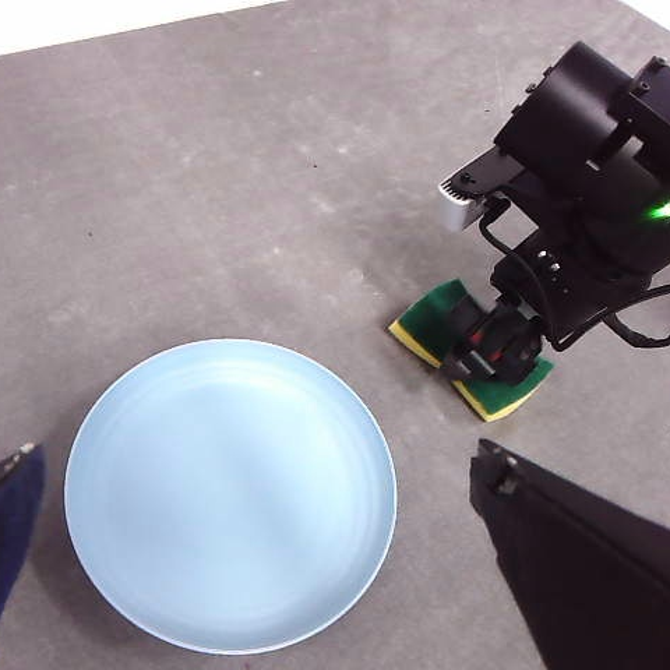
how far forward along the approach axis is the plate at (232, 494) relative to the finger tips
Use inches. 8.7
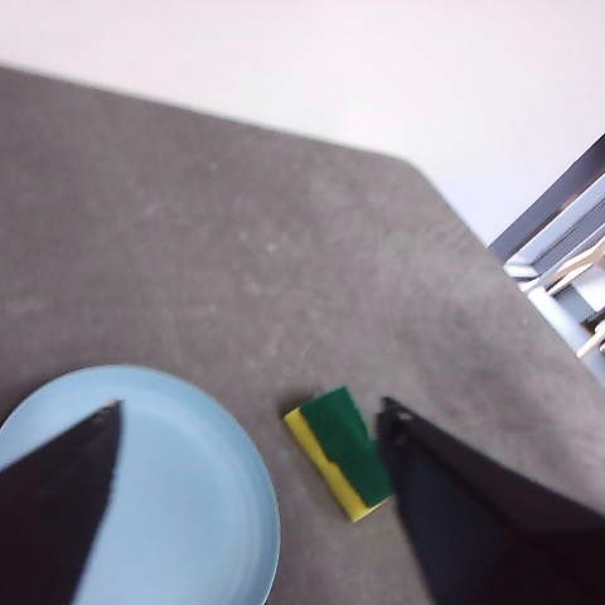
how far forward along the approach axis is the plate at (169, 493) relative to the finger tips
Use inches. 8.5
